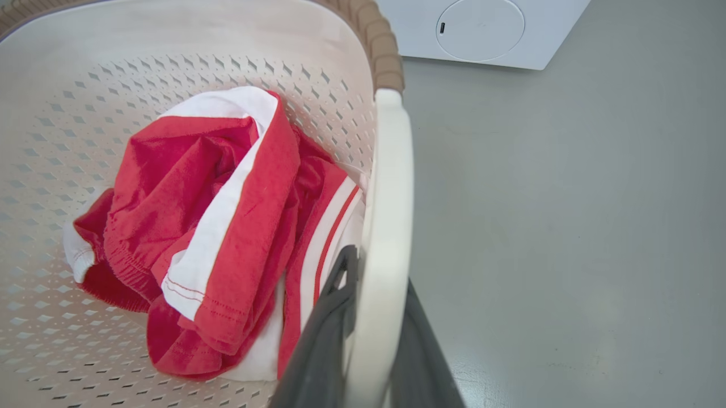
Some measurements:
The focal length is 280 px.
Is the point at (x=231, y=44) at a shallower depth than the point at (x=500, y=60)? (yes/no)
Yes.
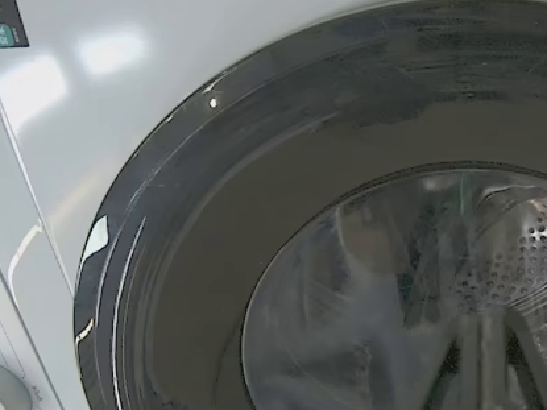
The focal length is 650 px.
Is the point at (x=411, y=48) at a shallower depth than the point at (x=30, y=334)? (yes/no)
Yes.
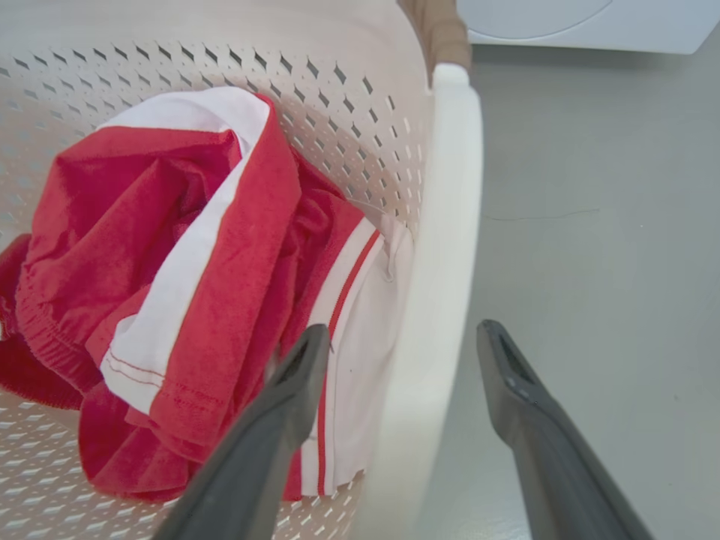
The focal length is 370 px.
Is the point at (x=506, y=161) at a shallower depth than the point at (x=117, y=430)? (yes/no)
No.
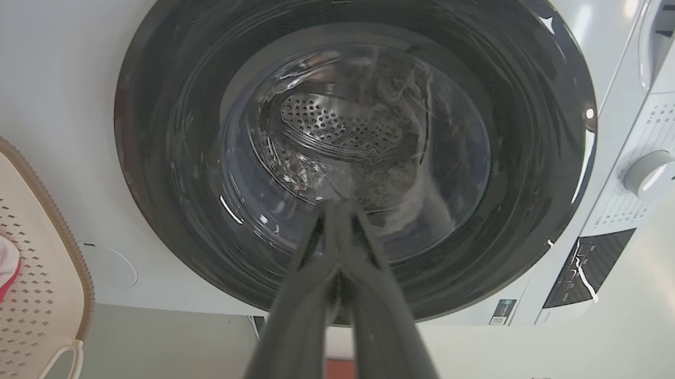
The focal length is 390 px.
Is the point at (x=418, y=69) at a shallower depth than the point at (x=530, y=257)? (yes/no)
Yes.
